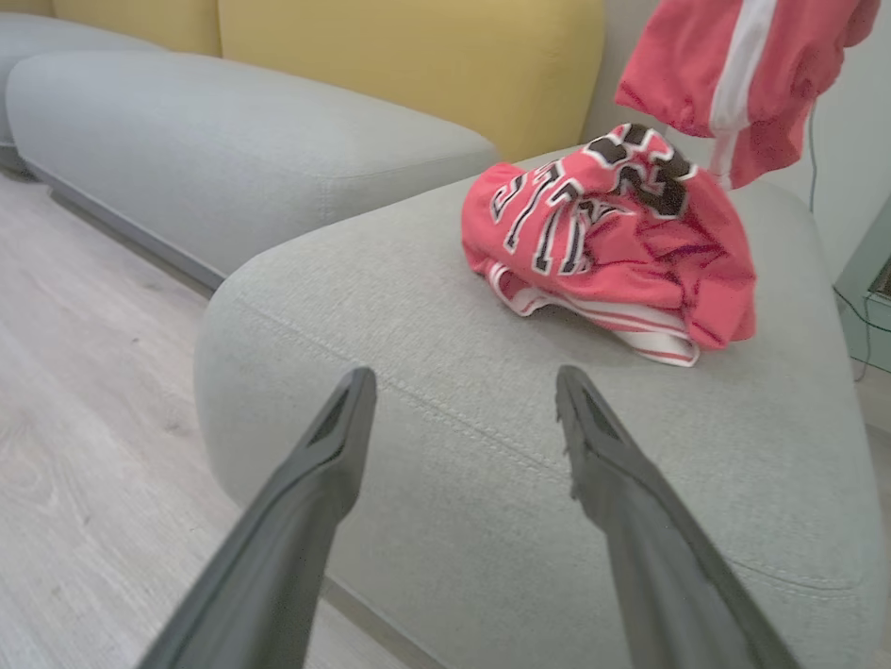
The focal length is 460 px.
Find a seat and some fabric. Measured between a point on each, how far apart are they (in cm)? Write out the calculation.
Seat: pixel (470, 553), depth ≈ 29.8 cm
Fabric: pixel (604, 234), depth ≈ 29.8 cm
Difference in the image plane ≈ 22.5 cm
Depth difference = 29.8 − 29.8 = 0.0 cm
Total distance = √(difference in the image plane² + depth difference²) = √(22.5² + 0.0²) = 22.5 cm
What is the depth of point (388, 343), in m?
0.34
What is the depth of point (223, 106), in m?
0.83
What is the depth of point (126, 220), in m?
0.95
